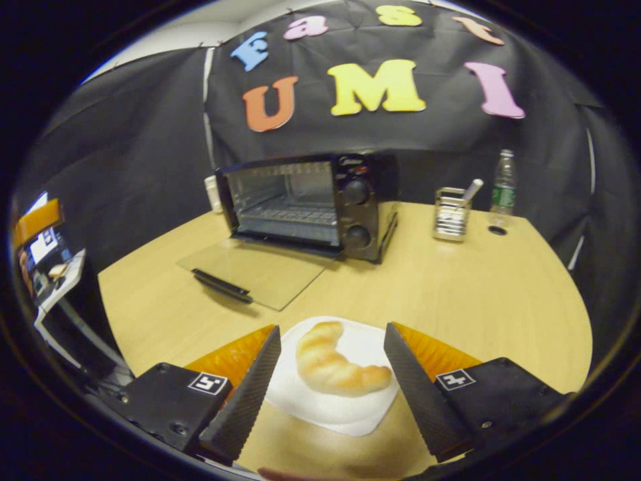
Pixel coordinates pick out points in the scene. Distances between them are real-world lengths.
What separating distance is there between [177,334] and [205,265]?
19.7 cm

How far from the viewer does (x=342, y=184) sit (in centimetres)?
29.7

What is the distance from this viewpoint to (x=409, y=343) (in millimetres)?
106

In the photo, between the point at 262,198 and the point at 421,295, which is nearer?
the point at 421,295

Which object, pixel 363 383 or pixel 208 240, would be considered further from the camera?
pixel 208 240

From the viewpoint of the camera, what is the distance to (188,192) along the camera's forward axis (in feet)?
3.229

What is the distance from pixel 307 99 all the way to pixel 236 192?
640 mm

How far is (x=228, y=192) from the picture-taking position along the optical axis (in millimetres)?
416

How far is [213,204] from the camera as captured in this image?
732mm

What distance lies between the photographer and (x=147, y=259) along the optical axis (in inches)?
18.36

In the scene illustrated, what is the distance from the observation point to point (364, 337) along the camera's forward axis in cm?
20.6

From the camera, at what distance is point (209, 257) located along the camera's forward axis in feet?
1.422

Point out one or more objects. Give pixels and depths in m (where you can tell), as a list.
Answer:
- white plate [340, 417]
- wire utensil holder [451, 214]
- oven [314, 200]: 0.528 m
- croissant [334, 367]
- water bottle [503, 184]

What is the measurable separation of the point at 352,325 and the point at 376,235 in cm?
16.0

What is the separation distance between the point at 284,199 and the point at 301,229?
0.504 ft

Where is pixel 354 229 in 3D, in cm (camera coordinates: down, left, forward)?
(-1.9, -5.3, 33.1)

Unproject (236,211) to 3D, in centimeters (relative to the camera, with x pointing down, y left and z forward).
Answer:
(-7.2, 18.3, 43.8)

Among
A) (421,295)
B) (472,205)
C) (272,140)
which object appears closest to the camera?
(421,295)
